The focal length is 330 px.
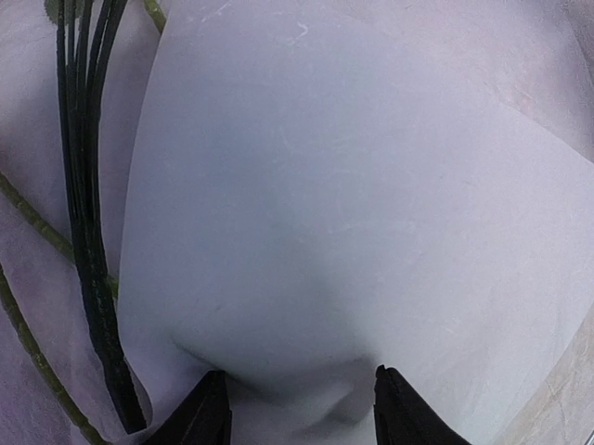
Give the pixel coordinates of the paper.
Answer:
(325, 233)

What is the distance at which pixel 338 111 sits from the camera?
0.365 ft

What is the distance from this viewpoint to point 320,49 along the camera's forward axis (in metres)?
0.11

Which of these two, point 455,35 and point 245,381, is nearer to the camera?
point 245,381

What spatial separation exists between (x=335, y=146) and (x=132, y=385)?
10.3 cm

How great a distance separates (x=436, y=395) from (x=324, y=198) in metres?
0.09

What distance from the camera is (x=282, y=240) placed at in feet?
0.34

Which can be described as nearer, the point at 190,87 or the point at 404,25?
the point at 190,87

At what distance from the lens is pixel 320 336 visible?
0.10 m

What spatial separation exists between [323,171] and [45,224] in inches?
3.81

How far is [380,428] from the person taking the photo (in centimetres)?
8.5

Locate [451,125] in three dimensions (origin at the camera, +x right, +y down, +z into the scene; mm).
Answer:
(64, -41, 122)

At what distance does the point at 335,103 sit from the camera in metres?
0.11

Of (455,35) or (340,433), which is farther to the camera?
(455,35)

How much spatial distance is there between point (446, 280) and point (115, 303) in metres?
0.12

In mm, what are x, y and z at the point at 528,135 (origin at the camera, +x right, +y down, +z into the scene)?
(117, -44, 133)

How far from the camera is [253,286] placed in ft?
0.32

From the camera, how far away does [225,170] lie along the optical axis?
0.330 ft
